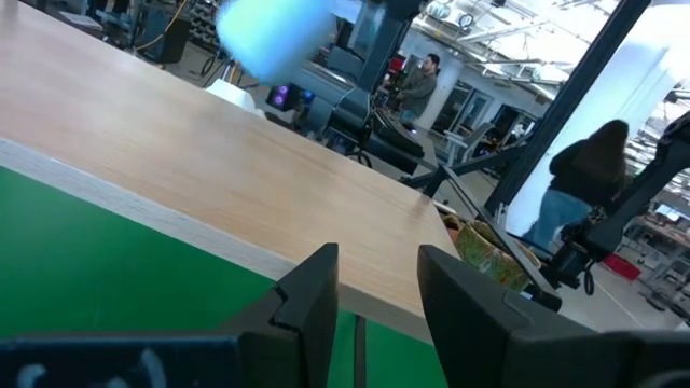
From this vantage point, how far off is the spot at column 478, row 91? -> About 3179 millimetres from the camera.
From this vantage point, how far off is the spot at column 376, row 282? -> About 167 millimetres from the camera.
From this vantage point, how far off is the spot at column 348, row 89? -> About 689 millimetres from the camera.
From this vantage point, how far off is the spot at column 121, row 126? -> About 181 millimetres from the camera.
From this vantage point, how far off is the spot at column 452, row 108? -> About 3217 millimetres from the camera.
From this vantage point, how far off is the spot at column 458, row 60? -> About 3231 millimetres from the camera.
